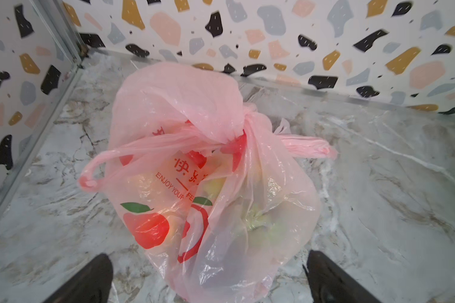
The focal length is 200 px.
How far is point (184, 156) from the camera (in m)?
0.24
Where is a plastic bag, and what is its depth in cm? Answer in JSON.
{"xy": [209, 189], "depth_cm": 21.7}
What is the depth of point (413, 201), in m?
0.34
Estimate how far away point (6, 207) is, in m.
0.28
